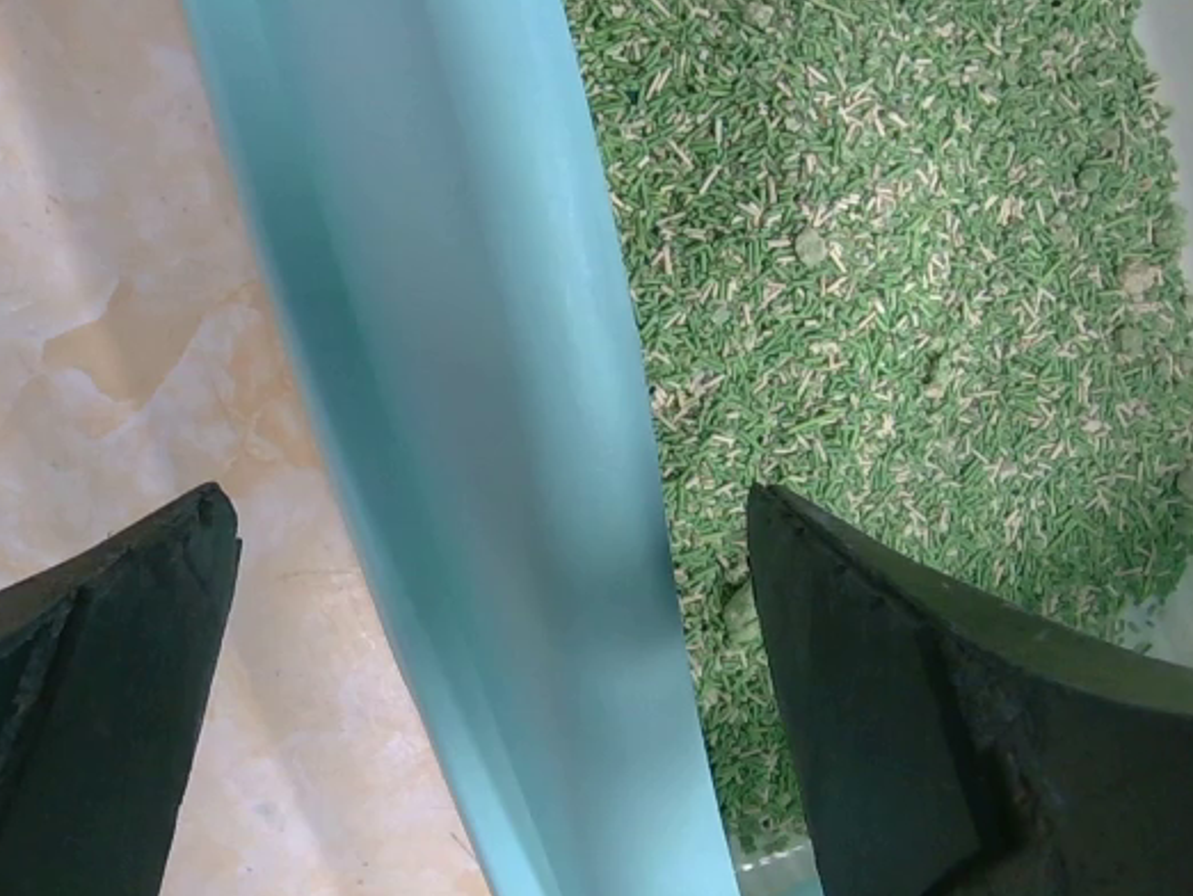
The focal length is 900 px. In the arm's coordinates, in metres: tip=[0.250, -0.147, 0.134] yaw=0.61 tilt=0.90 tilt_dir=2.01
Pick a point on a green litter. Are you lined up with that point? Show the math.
Green litter: at (878, 113)
Going straight down, the gripper lands at: (492, 509)
Offset right in the image ~ 0.135 m
Offset up in the image ~ 0.104 m
Image right, in the arm's axes = (cos(yaw), sin(yaw)) = (cos(0.61), sin(0.61)) = (0.820, 0.573)
Image up, in the arm's axes = (-sin(yaw), cos(yaw)) = (-0.573, 0.820)
Move = offset right * image right + offset up * image up = 0.135 * (0.820, 0.573) + 0.104 * (-0.573, 0.820) = (0.051, 0.163) m
Goal = tip + move = (0.250, -0.147) + (0.051, 0.163) = (0.301, 0.016) m
Distance to move = sqrt(0.051**2 + 0.163**2) = 0.171 m
Lined up (within 0.02 m)? 0.171 >= 0.02, so no
